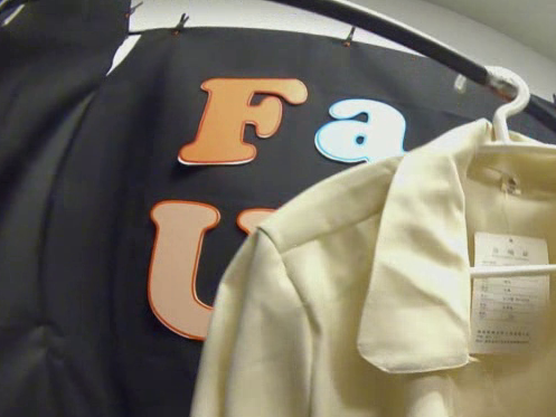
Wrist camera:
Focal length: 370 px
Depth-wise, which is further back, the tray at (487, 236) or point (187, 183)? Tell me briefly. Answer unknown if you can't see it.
unknown
Need depth of point (228, 342) from the camera. Use a full sentence.
In this image, the depth of point (228, 342) is roughly 24.7 cm.
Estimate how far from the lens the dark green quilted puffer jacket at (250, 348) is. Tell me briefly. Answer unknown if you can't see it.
unknown
How far from the camera would you say point (118, 131) is? Use a full sentence.
Relative to the camera, point (118, 131) sits at a depth of 89.4 cm.
Which has the lower depth value, point (487, 62) or the cream jacket at (404, 362)? Use a full sentence. Answer unknown if you can't see it.
Of the two, point (487, 62) and the cream jacket at (404, 362), the one nearest the camera is the cream jacket at (404, 362).
